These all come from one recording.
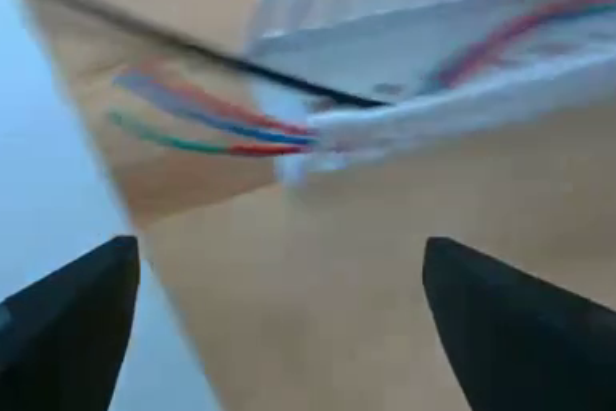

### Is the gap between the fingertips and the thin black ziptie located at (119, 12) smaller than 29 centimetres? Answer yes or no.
yes

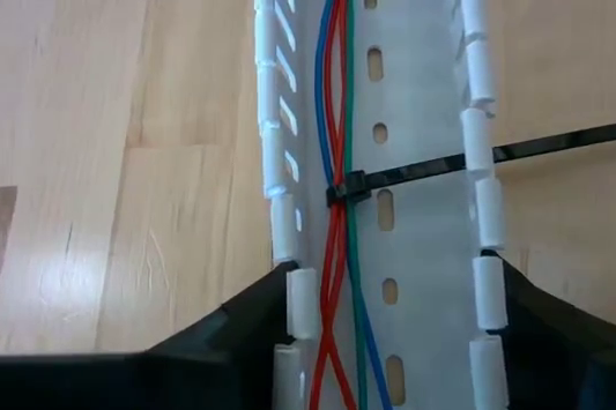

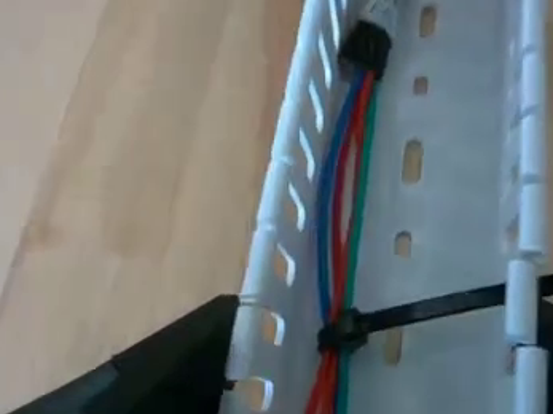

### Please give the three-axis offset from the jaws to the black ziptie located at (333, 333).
0.9 centimetres left, then 1.2 centimetres down, then 1.3 centimetres forward

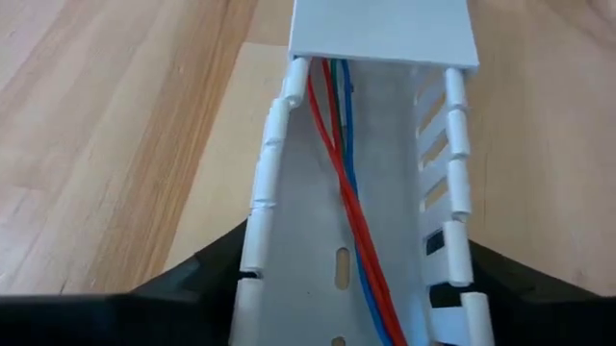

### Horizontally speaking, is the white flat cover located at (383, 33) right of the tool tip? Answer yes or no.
yes

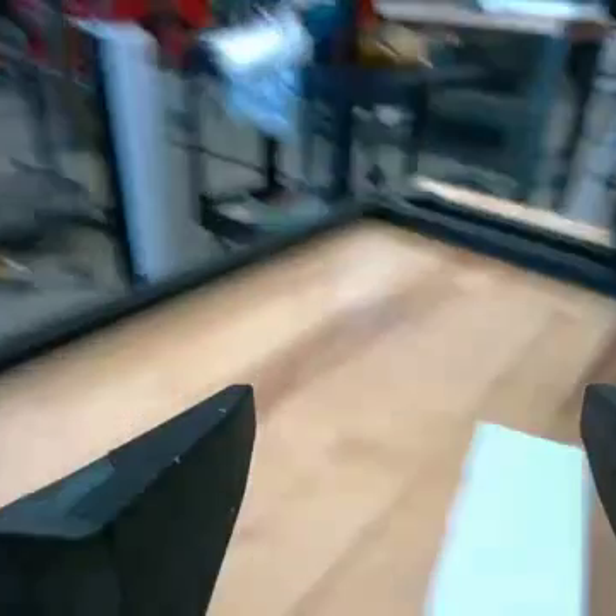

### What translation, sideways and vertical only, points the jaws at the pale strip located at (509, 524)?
4.9 centimetres right, then 10.6 centimetres down

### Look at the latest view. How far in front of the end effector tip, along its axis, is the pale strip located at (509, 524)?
around 9.0 centimetres

